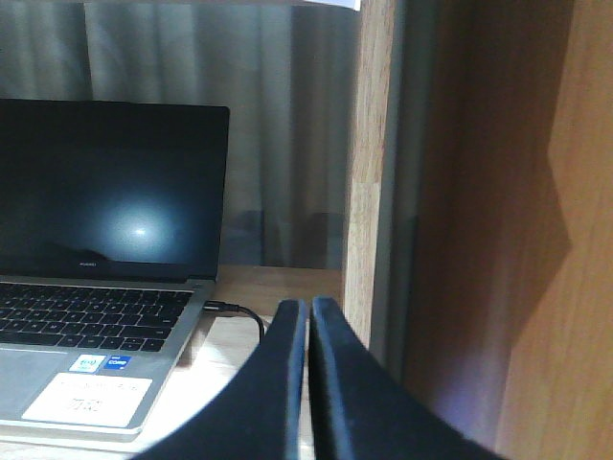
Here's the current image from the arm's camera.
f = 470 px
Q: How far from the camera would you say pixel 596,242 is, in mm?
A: 325 millimetres
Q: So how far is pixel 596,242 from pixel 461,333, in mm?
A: 277 millimetres
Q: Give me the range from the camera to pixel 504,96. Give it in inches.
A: 18.0 inches
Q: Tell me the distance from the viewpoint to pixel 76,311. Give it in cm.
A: 48.0 centimetres
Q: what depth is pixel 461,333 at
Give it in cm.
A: 57.2 centimetres
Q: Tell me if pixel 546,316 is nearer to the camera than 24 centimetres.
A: no
